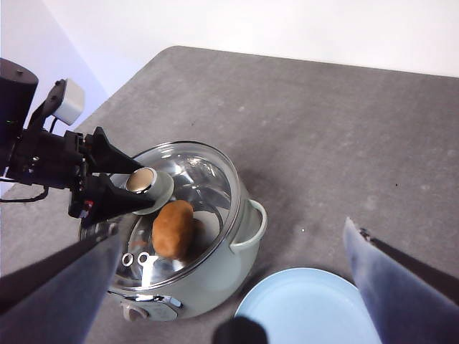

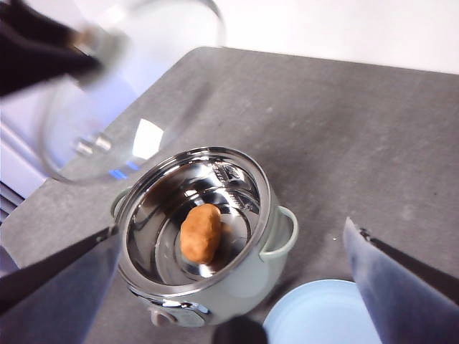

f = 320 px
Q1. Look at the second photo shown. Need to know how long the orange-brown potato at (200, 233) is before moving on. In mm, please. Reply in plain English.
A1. Best guess, 89 mm.

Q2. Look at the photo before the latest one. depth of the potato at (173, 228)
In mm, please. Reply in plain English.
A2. Depth: 465 mm.

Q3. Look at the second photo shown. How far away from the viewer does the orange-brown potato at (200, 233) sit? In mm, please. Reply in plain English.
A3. Looks like 459 mm.

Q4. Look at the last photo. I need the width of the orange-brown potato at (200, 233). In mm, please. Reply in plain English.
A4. 61 mm or so.

